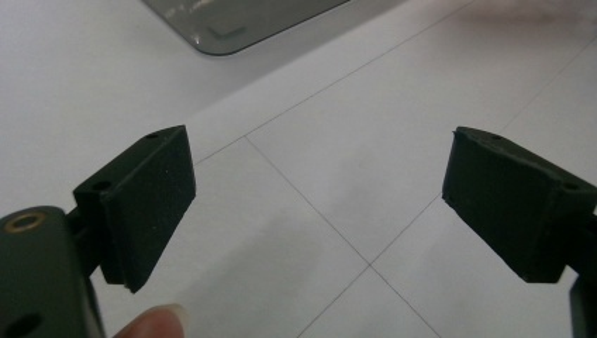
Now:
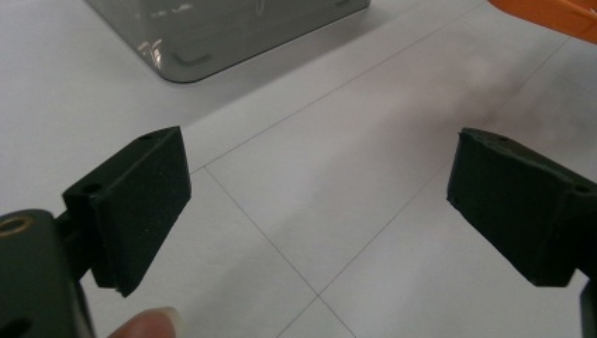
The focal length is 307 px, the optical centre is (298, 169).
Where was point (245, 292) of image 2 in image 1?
[294, 259]
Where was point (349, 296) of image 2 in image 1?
[403, 266]
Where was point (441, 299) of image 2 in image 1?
[503, 271]
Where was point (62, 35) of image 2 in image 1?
[100, 14]
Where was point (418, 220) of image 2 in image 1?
hidden
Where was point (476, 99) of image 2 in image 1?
[529, 65]
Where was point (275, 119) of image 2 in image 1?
[314, 88]
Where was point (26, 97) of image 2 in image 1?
[70, 73]
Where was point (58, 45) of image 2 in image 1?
[97, 23]
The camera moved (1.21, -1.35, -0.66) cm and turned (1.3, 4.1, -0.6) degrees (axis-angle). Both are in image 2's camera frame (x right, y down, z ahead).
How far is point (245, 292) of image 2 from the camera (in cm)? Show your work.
Same point in image 1: (294, 259)
Lens distortion: small
Without the rotation = (294, 259) rotated by (-1.3, -4.1, 0.6) degrees = (271, 267)
Disparity in x = 271 - 245 = 26 px
Pixels from centre = 271 - 298 = -27 px
Depth = (focal length · move right - pixels from centre · move ahead) / disparity = (307 · 1.21 - (-27) · (-0.66)) / 26 = (371.47 - 17.82) / 26 = 353.65 / 26 = 13.6 cm
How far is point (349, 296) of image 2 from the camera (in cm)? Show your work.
Same point in image 1: (403, 266)
Lens distortion: small
Without the rotation = (403, 266) rotated by (-1.3, -4.1, 0.6) degrees = (379, 273)
Disparity in x = 379 - 349 = 30 px
Pixels from centre = 379 - 298 = 81 px
Depth = (focal length · move right - pixels from centre · move ahead) / disparity = (307 · 1.21 - 81 · (-0.66)) / 30 = (371.47 - (-53.46)) / 30 = 424.93 / 30 = 14.2 cm
